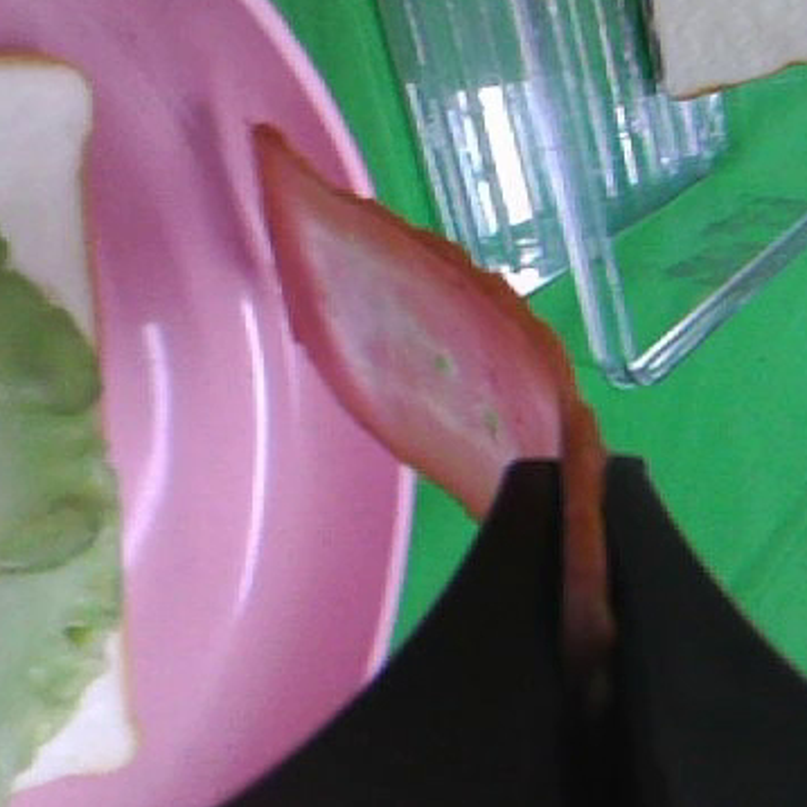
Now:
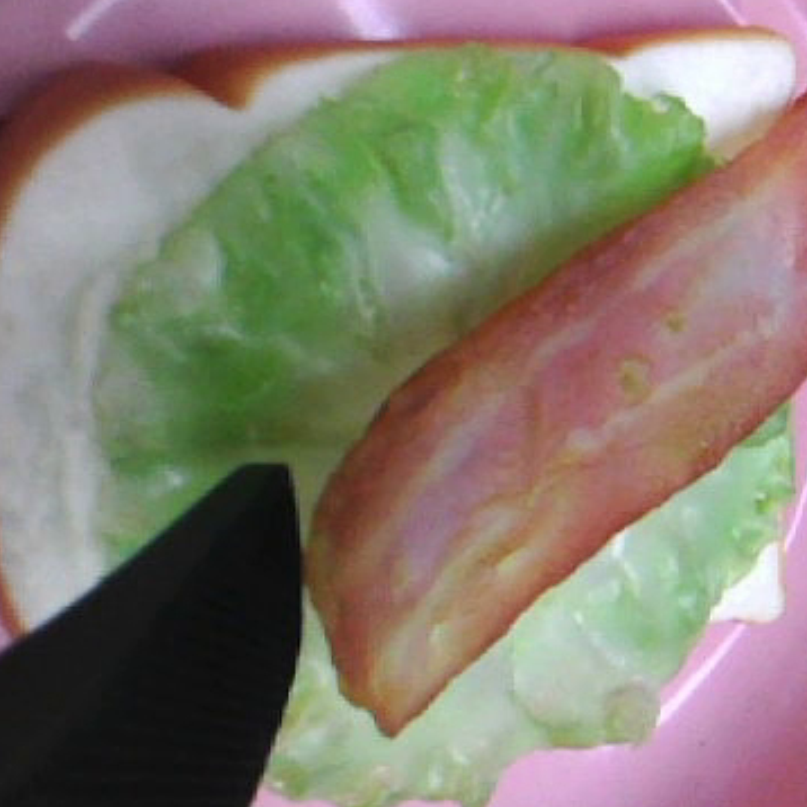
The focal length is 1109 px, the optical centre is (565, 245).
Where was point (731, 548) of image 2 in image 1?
[33, 698]
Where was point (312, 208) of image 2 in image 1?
out of view
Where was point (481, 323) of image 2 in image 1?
out of view
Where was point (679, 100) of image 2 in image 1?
out of view
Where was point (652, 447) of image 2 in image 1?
out of view
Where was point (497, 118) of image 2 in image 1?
out of view
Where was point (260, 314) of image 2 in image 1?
out of view
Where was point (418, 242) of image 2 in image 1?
out of view
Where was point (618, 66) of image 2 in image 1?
out of view
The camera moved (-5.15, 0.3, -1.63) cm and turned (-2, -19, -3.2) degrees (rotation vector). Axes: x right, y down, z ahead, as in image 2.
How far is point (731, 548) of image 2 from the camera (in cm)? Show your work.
Same point in image 1: (33, 698)
Lens distortion: small
With the camera's turn undone = (33, 698) rotated by (2, 19, 3.2) degrees = (420, 596)
Shift in x = 420 - 731 = -311 px
Pixels from centre = 420 - 565 = -145 px
Depth = (focal length * move right - pixels from centre * move ahead) / shift = (1109 * (-5.15) - (-145) * (-1.63)) / (-311) = (-5711.35 - 236.35) / (-311) = -5947.7 / (-311) = 19.1 cm
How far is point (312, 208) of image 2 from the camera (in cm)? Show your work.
Same point in image 1: out of view, so can't triangulate
Depth: about 14.3 cm
